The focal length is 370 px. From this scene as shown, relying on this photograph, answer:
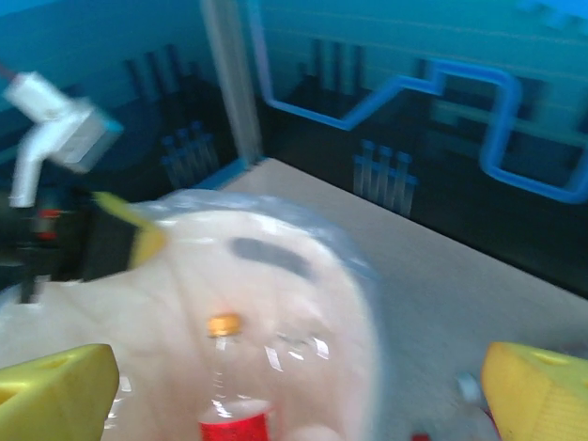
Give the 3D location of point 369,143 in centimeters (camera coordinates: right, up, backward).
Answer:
(13.9, 14.1, -67.7)

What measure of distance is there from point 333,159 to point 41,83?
58.7 centimetres

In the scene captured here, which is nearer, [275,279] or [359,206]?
[275,279]

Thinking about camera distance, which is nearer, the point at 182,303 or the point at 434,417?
the point at 182,303

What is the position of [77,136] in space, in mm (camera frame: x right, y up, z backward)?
(-137, 53, -232)

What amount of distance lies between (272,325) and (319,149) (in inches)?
19.53

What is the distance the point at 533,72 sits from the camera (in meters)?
0.440

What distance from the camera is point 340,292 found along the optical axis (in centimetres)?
24.1

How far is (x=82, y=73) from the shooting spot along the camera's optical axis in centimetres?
61.1

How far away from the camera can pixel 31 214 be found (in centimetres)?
23.1

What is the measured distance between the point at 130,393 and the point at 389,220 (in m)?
0.525

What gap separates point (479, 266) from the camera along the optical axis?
1.974 ft

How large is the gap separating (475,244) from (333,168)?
31.2 centimetres

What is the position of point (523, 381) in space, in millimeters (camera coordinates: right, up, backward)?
(50, -35, -78)

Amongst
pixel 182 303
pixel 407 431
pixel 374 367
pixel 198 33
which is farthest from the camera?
pixel 198 33

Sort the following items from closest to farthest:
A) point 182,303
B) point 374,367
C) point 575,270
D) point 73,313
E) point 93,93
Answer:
point 374,367 → point 73,313 → point 182,303 → point 575,270 → point 93,93

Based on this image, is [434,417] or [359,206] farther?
[359,206]

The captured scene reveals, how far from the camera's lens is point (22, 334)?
26.1 cm

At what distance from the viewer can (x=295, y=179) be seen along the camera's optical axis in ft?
2.747

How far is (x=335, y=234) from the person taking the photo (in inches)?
10.30

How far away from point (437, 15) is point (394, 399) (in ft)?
1.643

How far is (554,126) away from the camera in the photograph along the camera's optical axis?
0.454 meters

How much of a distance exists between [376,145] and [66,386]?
0.650 metres
